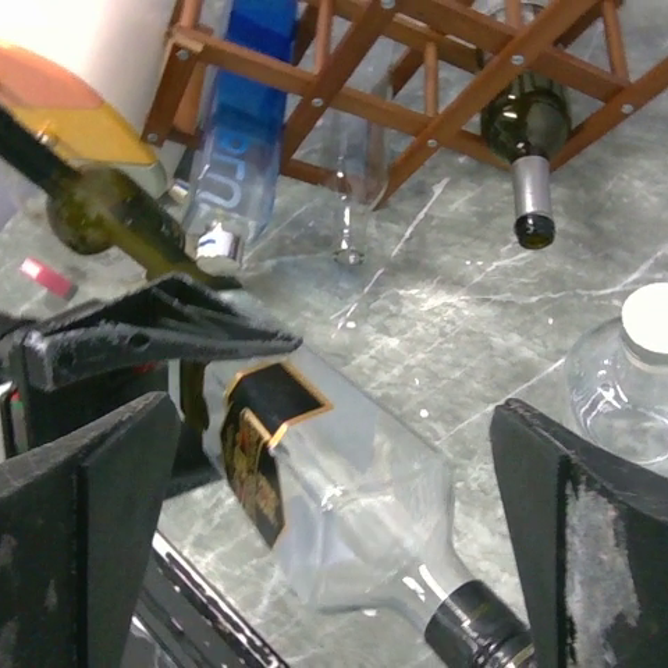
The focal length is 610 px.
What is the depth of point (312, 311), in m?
0.587
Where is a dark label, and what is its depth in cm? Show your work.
Location: (272, 397)
Edge pixels: (239, 502), (291, 367)
Span in pixels = sqrt((291 - 239)^2 + (502 - 367)^2) = 145 px
Real span ≈ 6.5 cm
Distance from the camera = focal length * real span / span in pixels = 610 * 6.5 / 145 = 27.3 cm
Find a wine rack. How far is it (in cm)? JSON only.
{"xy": [440, 28], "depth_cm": 41.4}
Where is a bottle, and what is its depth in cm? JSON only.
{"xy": [653, 390], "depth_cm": 28.8}
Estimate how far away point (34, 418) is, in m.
0.251
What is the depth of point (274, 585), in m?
0.495
